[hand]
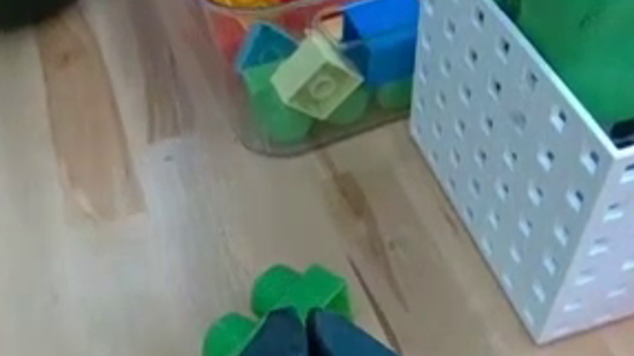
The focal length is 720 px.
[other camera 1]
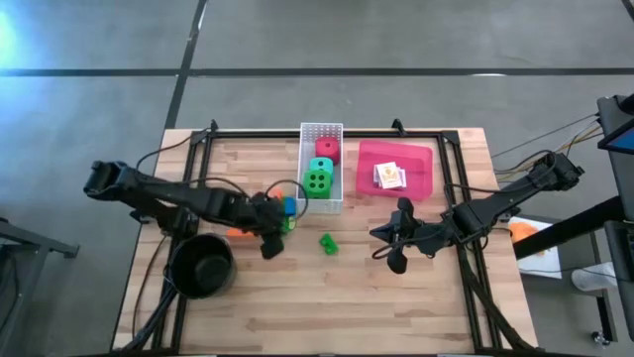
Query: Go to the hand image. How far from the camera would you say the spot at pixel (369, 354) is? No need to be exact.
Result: 3 inches
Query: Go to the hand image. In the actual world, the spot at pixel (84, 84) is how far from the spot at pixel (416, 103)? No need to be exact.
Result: 8 inches
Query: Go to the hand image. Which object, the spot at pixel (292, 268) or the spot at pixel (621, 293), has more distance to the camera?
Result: the spot at pixel (292, 268)
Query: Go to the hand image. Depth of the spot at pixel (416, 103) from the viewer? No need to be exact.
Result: 15 inches
